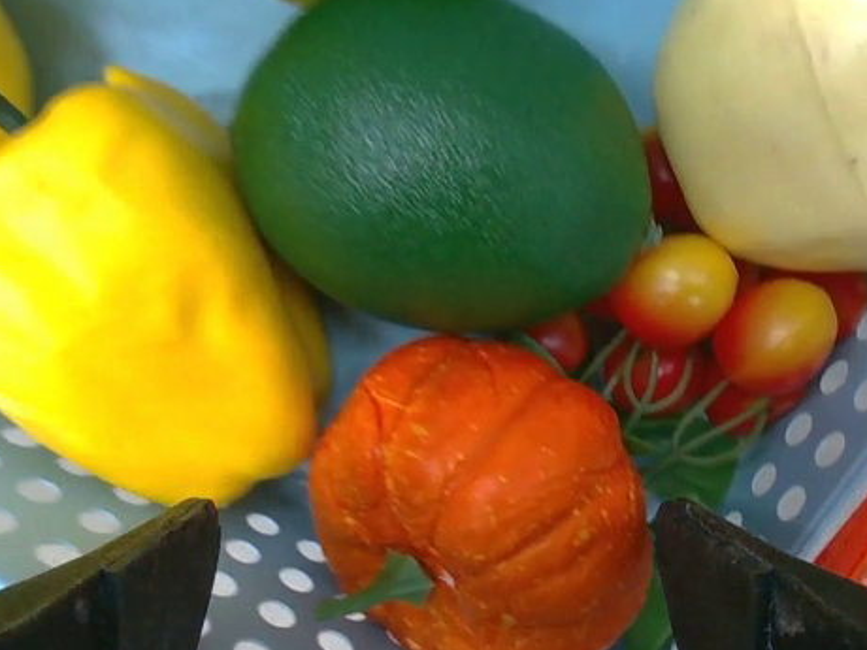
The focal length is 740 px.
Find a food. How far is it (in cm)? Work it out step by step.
Pixel: (457, 193)
Opposite edges: (243, 91), (647, 226)
Size in pixels = √((647 - 243)² + (226 - 91)²) = 426 px
Actual size ≈ 8.2 cm
Depth = focal length × actual size / size in pixels = 740 × 8.2 / 426 = 14.2 cm
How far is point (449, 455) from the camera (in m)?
0.137
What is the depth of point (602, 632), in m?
0.153
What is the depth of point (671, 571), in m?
0.142
